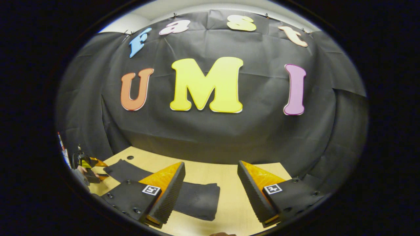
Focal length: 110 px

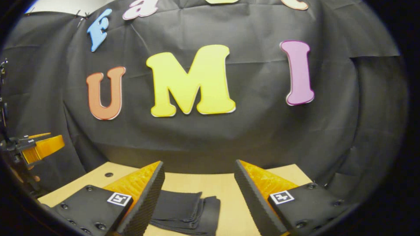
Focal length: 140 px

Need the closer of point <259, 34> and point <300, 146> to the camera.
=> point <259, 34>
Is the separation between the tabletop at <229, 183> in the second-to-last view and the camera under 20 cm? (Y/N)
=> N
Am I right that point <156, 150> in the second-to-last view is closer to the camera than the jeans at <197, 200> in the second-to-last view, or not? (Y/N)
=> N
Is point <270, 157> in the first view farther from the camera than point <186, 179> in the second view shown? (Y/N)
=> N
